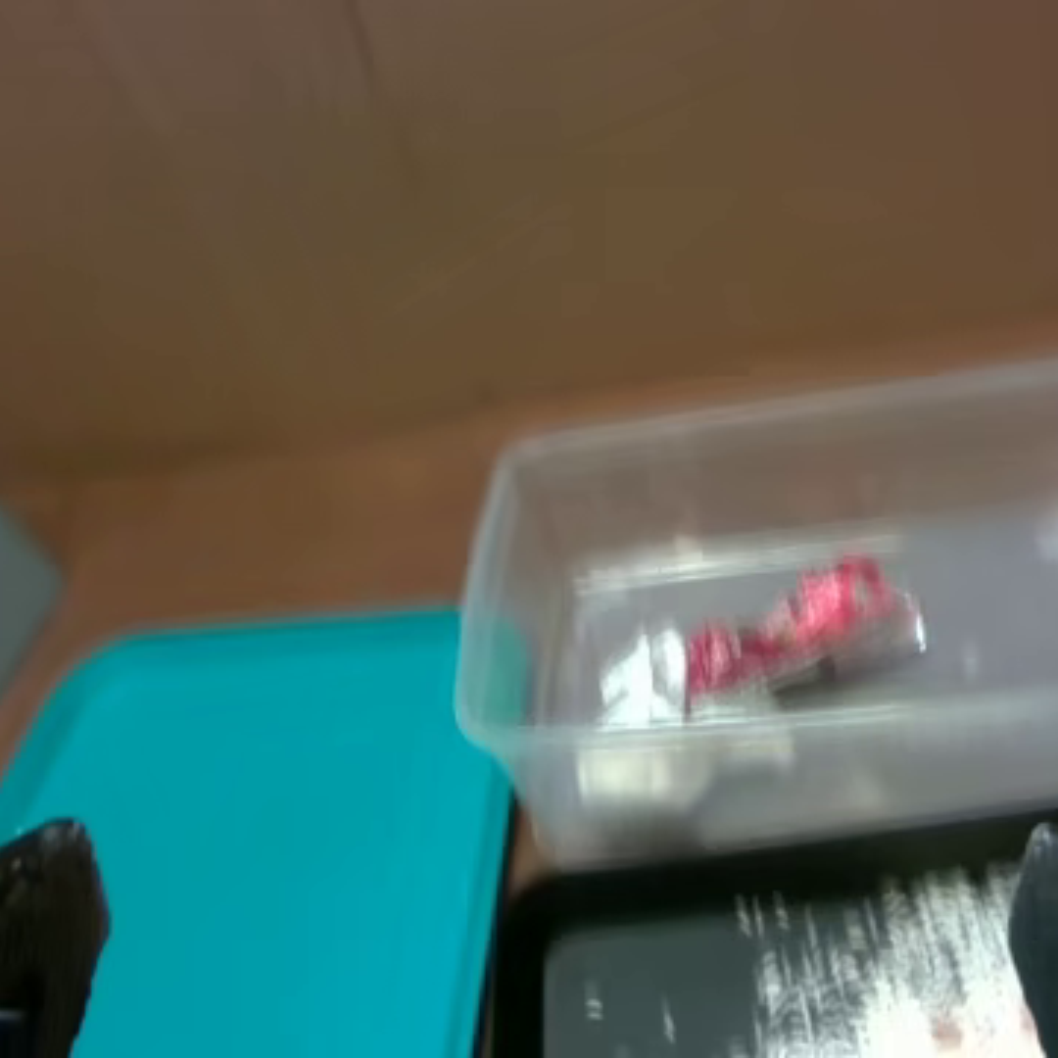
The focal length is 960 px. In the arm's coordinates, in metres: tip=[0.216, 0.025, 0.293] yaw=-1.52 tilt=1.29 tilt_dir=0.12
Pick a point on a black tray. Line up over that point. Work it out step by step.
Black tray: pixel (642, 956)
Spot straight below the gripper: below the picture
Gap right in the picture: about -0.035 m
Gap up in the picture: about 0.130 m
Picture right, in the arm's axes = (cos(yaw), sin(yaw)) = (cos(-1.52), sin(-1.52)) = (0.051, -0.999)
Picture up, in the arm's axes = (-sin(yaw), cos(yaw)) = (0.999, 0.051)
Move = gap right * picture right + gap up * picture up = -0.035 * (0.051, -0.999) + 0.130 * (0.999, 0.051) = (0.128, 0.042) m
New position = tip + move = (0.216, 0.025) + (0.128, 0.042) = (0.344, 0.067) m
Length of the move = sqrt(0.128^2 + 0.042^2) = 0.135 m
Lined up before the move (within 0.02 m)? 0.135 >= 0.02, so no
